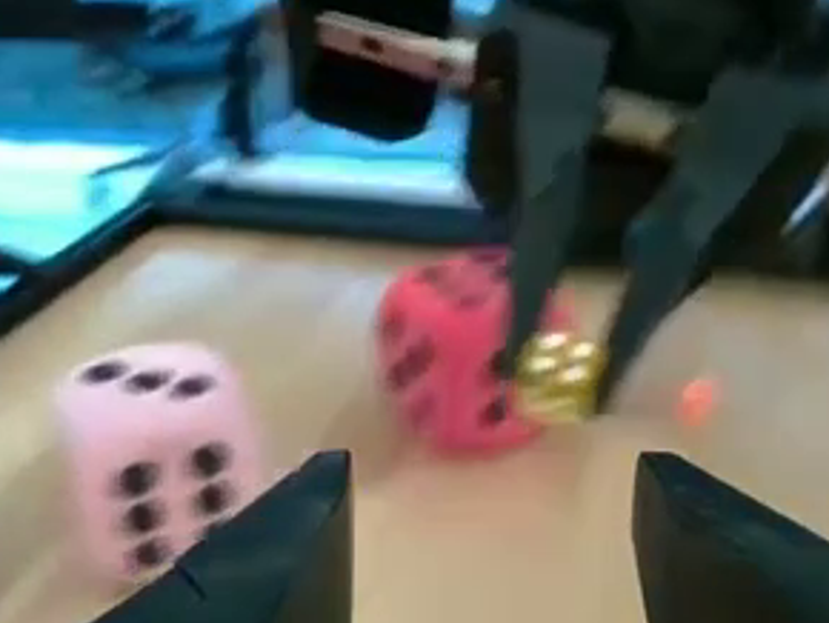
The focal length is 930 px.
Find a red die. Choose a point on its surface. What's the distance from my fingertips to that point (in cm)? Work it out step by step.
Where the fingertips would meet: at (485, 495), depth: about 11.0 cm
Red die: at (444, 307), depth: about 44.8 cm
Forward = object depth - fingertip depth = 44.8 - 11.0 = 33.8 cm
Right of the fingertips: about 1.2 cm
Down from the fingertips: about -3.2 cm
Total distance = sqrt(forward^2 + right^2 + down^2) = sqrt(33.8^2 + 1.2^2 + (-3.2)^2) = 34.0 cm
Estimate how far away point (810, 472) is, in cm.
47.0
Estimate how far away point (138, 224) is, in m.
0.768
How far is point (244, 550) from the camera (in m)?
0.078
